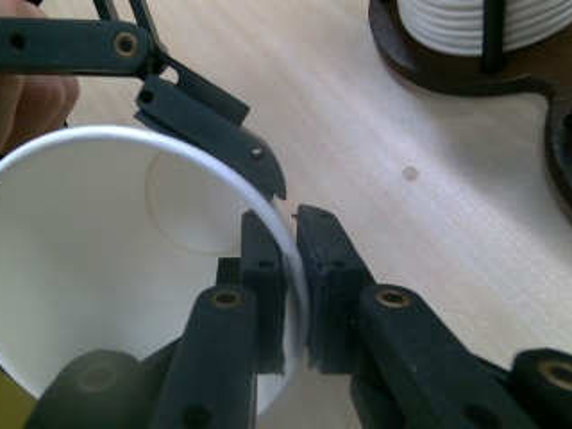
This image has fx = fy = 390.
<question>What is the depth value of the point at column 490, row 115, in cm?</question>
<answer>16.5 cm</answer>
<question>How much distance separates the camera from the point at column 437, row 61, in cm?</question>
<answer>17.1 cm</answer>
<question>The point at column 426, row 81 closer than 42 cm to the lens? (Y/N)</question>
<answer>Y</answer>
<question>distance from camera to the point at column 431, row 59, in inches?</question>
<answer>6.8 in</answer>
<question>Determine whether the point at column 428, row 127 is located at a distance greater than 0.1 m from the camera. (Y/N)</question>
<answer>Y</answer>
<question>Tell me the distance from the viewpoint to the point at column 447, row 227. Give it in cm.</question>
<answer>15.8 cm</answer>
